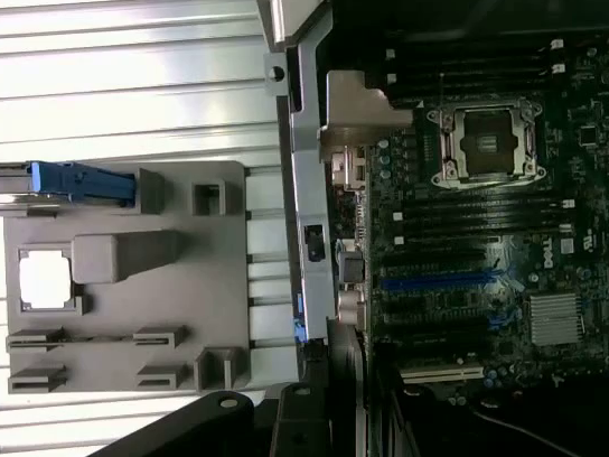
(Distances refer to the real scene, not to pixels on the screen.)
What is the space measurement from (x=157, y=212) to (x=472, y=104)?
0.954 ft

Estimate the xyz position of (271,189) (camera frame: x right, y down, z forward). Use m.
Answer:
(-0.030, -0.035, 0.404)

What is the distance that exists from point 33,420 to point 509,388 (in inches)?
17.31

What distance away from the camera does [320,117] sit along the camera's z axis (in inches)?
10.03

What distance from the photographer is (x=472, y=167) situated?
375 mm

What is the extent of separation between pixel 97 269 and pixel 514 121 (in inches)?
13.43

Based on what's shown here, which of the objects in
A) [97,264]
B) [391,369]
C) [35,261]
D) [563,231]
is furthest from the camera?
[35,261]

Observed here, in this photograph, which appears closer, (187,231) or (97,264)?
(97,264)

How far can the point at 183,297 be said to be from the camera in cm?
40.4

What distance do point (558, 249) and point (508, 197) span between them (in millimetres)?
65

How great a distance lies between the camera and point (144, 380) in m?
0.390

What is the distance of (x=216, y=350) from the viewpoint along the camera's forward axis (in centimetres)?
39.5

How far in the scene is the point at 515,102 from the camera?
37.4cm

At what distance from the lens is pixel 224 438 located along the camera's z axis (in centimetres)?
9.5

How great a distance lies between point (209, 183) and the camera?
0.366 meters

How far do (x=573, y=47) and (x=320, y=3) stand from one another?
10.15 inches

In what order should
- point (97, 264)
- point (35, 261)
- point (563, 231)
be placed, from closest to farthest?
point (97, 264) → point (563, 231) → point (35, 261)

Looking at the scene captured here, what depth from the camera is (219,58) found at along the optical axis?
40.2 cm

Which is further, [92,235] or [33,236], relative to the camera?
[33,236]

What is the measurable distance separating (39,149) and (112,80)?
0.093 m

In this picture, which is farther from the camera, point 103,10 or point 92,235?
point 103,10

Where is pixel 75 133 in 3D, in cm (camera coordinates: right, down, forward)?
(-20.9, -8.6, 41.0)

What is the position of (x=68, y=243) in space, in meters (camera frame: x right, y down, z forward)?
(-0.207, 0.013, 0.396)
